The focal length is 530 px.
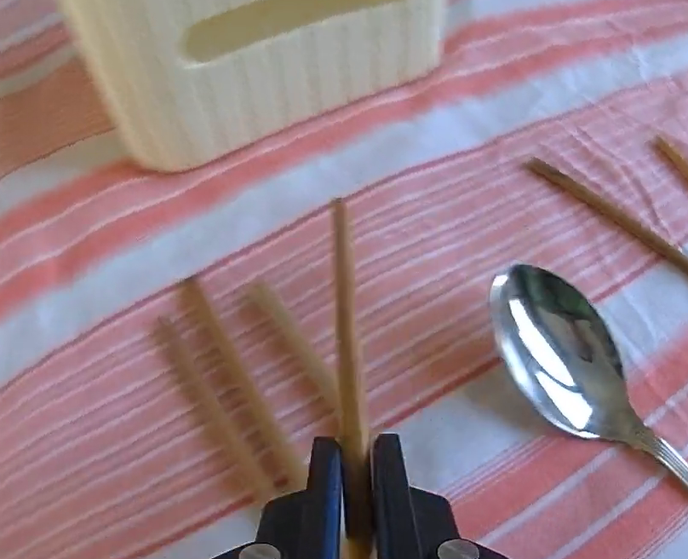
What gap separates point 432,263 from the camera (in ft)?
0.620

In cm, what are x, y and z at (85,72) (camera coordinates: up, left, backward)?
(12.6, 15.3, -27.0)

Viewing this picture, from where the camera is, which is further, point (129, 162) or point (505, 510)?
point (129, 162)

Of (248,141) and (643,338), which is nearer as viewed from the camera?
(643,338)

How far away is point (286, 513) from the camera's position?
90 mm

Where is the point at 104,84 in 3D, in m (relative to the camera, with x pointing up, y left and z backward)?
(0.081, 0.097, -0.189)

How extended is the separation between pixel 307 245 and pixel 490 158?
8.8cm

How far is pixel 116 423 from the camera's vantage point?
16.2 centimetres

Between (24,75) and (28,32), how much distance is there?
0.228ft

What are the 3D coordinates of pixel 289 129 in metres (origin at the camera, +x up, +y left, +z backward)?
(0.067, 0.024, -0.229)

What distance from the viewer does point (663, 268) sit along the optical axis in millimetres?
185

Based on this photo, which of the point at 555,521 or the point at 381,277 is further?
the point at 381,277

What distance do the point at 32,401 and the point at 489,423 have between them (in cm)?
16.2

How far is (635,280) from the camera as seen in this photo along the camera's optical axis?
183 mm

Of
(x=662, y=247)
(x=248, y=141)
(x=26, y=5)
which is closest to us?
(x=662, y=247)

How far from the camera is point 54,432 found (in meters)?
0.161

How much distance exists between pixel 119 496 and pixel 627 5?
40.5 cm

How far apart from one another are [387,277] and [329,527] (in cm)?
11.2

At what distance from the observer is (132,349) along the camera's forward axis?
0.176 metres

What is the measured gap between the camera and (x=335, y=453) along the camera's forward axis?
110 millimetres

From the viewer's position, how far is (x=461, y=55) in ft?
0.838

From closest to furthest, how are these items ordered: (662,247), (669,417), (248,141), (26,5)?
(669,417) < (662,247) < (248,141) < (26,5)
